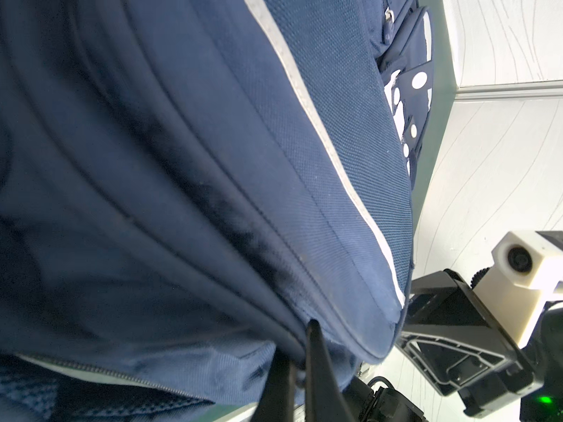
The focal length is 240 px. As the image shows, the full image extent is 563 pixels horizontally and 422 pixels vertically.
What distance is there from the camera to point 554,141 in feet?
1.758

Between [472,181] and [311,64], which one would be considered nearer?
[311,64]

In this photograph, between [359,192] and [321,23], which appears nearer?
[321,23]

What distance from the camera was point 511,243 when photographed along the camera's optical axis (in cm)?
16.8

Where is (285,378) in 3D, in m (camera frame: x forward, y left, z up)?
(0.072, -0.002, -0.047)

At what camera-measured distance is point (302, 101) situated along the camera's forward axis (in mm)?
80

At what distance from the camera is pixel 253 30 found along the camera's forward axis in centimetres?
6.5

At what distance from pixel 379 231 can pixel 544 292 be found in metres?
0.147

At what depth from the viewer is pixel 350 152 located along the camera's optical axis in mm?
105

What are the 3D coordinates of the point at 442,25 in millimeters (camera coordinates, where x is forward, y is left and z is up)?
(500, -365, 393)

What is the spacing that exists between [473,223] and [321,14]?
0.773 meters

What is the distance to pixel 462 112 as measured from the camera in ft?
2.251

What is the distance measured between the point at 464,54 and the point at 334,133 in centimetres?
76.7

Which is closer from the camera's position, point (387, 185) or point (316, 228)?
point (316, 228)

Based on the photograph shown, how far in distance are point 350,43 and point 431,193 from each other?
30.38 inches

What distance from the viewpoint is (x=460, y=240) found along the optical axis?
65.2 cm

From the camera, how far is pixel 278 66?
0.071m
